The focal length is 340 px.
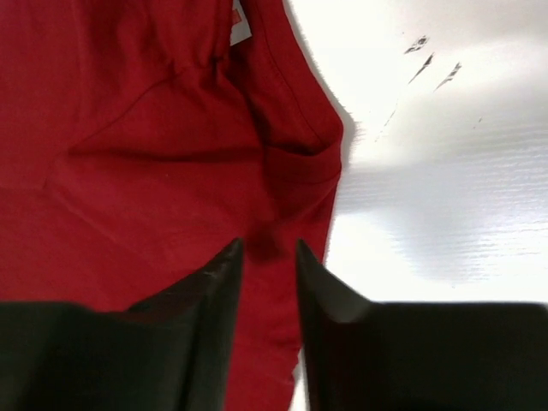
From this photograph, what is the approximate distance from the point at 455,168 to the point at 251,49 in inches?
5.29

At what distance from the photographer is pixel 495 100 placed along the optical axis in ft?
0.542

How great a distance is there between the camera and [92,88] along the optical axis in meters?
0.231

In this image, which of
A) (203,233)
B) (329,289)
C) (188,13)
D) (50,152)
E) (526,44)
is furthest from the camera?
(50,152)

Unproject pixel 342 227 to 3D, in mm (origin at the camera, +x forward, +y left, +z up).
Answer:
(216, -39, -16)

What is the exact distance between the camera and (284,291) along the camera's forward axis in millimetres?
247

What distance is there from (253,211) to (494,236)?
0.139 meters

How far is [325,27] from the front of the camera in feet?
0.599

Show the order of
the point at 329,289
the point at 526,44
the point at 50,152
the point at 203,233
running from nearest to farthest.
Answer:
1. the point at 329,289
2. the point at 526,44
3. the point at 203,233
4. the point at 50,152

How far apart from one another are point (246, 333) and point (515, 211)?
0.677 feet

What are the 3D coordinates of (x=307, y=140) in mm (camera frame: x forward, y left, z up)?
(201, -16, 37)

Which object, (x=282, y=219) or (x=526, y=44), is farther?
(x=282, y=219)

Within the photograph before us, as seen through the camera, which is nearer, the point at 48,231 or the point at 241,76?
the point at 241,76

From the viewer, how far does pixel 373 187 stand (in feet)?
0.659

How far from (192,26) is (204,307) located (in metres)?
0.181

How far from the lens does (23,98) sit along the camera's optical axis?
11.05 inches

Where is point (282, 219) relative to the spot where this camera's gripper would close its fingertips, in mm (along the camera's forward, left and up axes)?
(63, -6, 9)

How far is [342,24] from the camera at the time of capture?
17.9 centimetres

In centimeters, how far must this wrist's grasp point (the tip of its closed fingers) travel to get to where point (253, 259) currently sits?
8.6

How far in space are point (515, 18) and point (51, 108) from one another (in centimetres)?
31.8

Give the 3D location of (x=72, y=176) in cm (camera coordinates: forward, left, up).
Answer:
(24.7, 15.5, 1.9)

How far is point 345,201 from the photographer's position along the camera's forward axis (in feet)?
0.688

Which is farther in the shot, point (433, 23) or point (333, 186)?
point (333, 186)

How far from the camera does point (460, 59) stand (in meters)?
0.165

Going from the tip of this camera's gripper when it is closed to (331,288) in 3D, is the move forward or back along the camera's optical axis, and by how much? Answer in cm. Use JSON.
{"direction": "back", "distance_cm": 5.8}

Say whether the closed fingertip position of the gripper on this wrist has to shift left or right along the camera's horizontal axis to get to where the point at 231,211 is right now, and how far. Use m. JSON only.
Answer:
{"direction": "left", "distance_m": 0.026}

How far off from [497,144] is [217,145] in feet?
0.522
